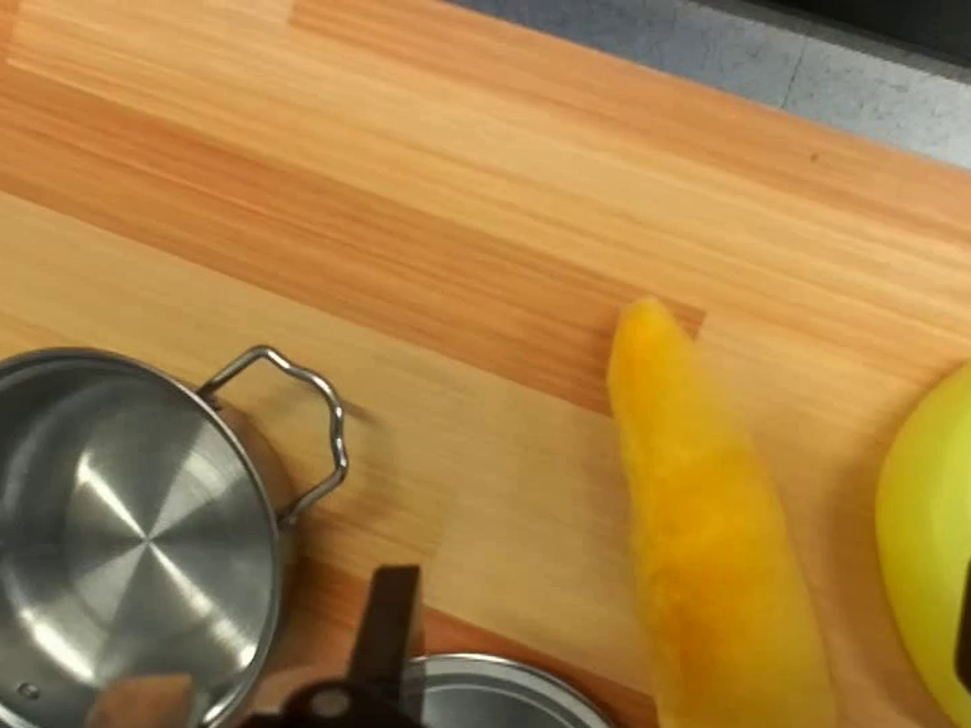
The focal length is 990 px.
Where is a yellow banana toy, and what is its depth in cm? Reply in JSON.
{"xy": [958, 464], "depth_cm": 20.7}
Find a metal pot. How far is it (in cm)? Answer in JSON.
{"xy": [91, 522], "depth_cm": 26.5}
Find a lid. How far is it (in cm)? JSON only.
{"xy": [494, 701], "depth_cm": 24.7}
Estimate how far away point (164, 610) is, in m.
0.26
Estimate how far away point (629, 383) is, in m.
0.22
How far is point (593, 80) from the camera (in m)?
0.23
